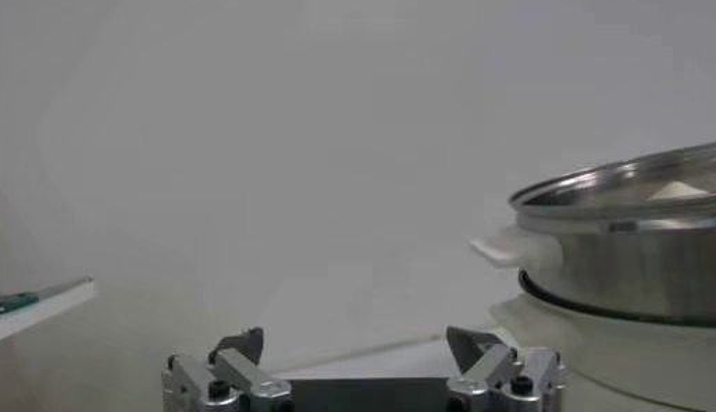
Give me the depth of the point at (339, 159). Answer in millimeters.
662
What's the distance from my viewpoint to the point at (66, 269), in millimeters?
665
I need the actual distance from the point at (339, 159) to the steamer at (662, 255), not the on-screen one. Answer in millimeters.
458
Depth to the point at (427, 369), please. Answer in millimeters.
596
